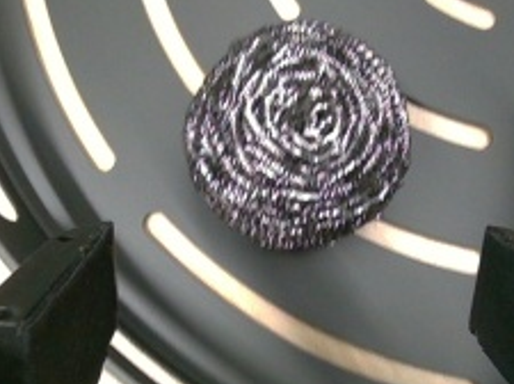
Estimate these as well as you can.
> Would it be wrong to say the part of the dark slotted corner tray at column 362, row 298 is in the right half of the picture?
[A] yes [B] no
[B]
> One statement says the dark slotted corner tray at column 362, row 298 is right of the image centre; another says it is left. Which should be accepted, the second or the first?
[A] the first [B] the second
[A]
